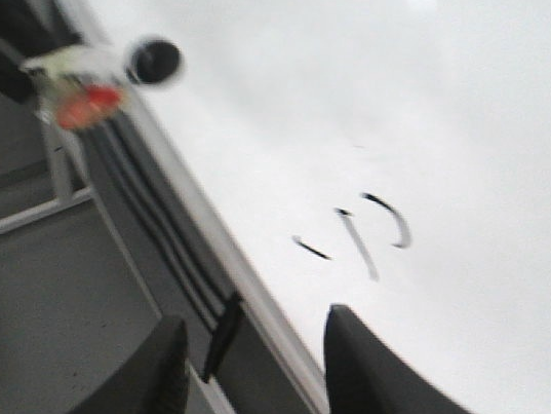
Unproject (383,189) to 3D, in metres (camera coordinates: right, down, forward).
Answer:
(0.065, -0.010, 0.304)

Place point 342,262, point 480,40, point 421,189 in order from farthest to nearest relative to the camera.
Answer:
point 342,262 > point 421,189 > point 480,40

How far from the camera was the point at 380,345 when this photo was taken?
94 mm

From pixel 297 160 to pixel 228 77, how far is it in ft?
0.281

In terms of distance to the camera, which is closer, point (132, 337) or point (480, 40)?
point (480, 40)

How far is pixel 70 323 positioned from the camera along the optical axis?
1155mm

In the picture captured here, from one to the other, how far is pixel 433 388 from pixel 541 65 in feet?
0.732

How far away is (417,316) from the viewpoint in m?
0.294

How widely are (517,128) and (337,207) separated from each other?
0.363 feet

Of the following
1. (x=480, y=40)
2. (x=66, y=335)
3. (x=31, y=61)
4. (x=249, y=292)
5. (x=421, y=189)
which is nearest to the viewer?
(x=31, y=61)

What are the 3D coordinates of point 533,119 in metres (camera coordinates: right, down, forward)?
(0.127, -0.043, 0.256)

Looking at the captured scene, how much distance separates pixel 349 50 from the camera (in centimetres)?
31.4

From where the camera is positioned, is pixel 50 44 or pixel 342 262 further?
pixel 342 262

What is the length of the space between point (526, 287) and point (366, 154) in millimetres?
113

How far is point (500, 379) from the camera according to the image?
27.0cm

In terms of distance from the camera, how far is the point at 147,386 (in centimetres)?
8.0

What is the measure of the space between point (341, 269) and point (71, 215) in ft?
3.729

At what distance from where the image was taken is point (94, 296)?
120.1 cm

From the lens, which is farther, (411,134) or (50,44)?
(411,134)

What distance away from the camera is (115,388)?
0.080 meters

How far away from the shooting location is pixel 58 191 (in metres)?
1.193

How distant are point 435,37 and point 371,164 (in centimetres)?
7.8

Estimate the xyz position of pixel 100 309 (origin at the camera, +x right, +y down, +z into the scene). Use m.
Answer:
(-0.417, 0.244, 1.186)
